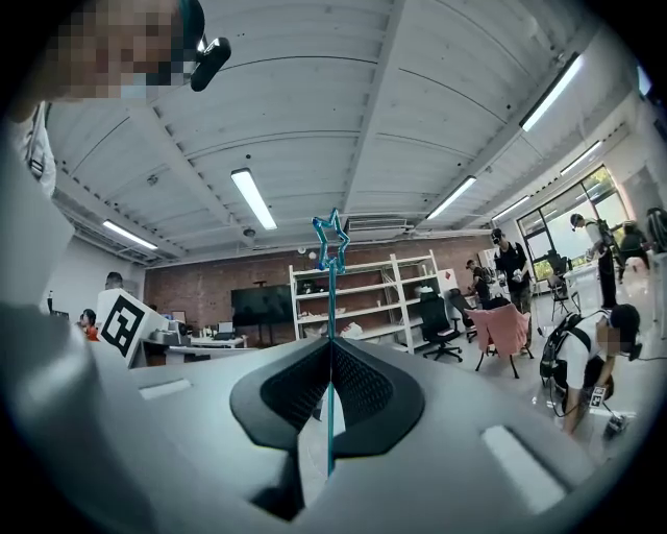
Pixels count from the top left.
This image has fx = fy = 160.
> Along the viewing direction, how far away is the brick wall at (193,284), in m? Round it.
Roughly 3.1 metres.
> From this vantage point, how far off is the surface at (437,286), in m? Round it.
Roughly 2.9 metres.
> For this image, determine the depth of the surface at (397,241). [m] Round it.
Roughly 3.8 metres.
